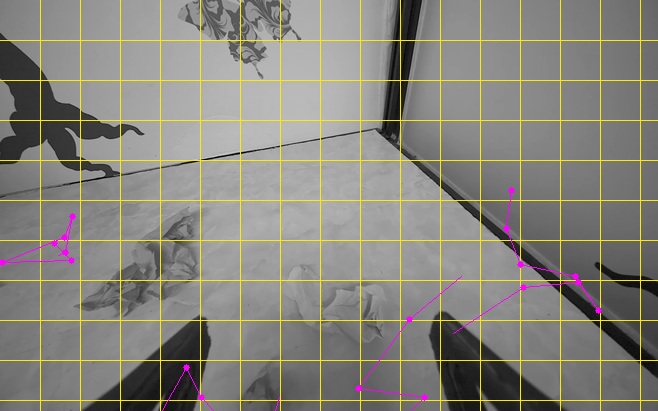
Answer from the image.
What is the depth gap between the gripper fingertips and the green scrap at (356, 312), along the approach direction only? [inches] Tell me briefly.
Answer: 2.5 inches ahead.
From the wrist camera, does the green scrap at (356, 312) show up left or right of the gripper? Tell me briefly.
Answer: It's right for the green scrap at (356, 312).
